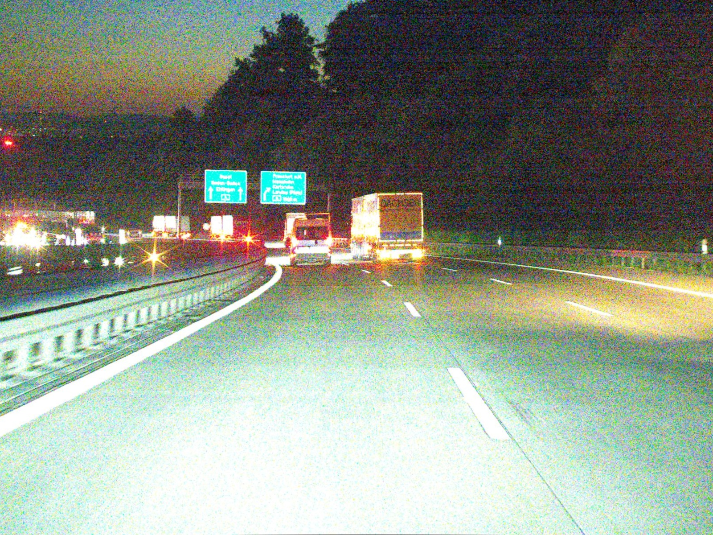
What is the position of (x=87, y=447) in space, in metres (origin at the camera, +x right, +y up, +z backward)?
(-1.96, -1.30, -11.13)

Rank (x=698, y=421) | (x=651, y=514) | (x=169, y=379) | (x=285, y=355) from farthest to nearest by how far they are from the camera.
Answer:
(x=285, y=355), (x=169, y=379), (x=698, y=421), (x=651, y=514)

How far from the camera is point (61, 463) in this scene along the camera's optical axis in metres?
10.3

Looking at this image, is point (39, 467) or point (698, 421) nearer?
point (39, 467)

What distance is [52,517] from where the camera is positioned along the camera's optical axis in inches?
332

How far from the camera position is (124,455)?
10716 mm

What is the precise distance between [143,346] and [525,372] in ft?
21.2

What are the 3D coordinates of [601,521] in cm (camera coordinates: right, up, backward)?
(135, -138, -839)

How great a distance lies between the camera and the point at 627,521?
849 centimetres

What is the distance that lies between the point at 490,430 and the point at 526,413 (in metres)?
1.30

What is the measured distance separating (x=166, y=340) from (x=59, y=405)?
905 centimetres

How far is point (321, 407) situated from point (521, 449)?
10.3 feet

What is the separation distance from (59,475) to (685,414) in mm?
6096

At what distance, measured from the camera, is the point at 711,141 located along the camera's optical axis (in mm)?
75524

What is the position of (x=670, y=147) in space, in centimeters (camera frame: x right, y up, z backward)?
(1621, 616, -7879)

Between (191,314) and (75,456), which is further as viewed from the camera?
(191,314)

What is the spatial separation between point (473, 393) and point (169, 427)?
3997 mm

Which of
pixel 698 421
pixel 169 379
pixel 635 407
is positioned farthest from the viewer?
pixel 169 379

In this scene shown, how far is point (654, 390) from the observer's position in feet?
51.4

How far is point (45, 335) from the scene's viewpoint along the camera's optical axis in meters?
16.0

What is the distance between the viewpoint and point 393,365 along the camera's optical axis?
18366 mm

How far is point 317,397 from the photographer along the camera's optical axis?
14.9 metres

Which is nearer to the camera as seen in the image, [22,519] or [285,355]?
[22,519]
